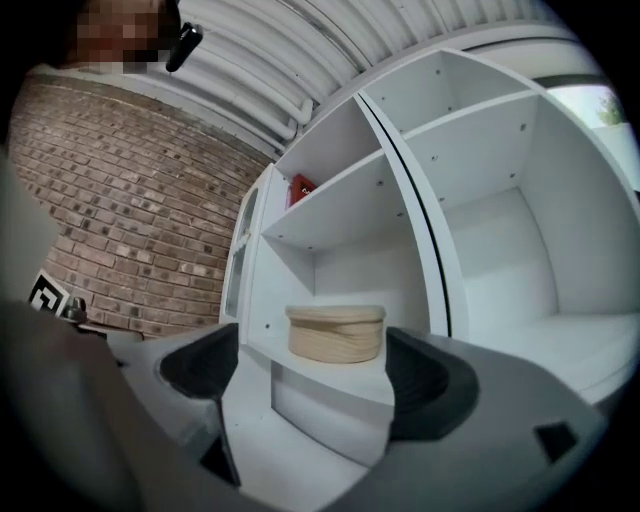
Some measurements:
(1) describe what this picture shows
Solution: A fisheye wrist view past a gripper's jaws shows white shelving units with a tan lidded container on one shelf and a small red item on another, beside a brick wall under a white ribbed ceiling.
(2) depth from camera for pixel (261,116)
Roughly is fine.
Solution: It's roughly 78 centimeters from the lens.
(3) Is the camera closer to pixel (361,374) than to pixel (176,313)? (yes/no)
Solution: yes
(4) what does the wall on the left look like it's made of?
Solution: It looks like it's made of brick.
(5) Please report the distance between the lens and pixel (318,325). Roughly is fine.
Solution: Maybe 24 centimeters.
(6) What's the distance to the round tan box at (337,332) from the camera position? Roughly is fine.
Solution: It's about 22 centimeters away.
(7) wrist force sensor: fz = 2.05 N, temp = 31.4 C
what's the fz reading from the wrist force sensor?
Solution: The fz reading is 2.05 N.
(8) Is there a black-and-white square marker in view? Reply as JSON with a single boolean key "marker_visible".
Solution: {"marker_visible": true}
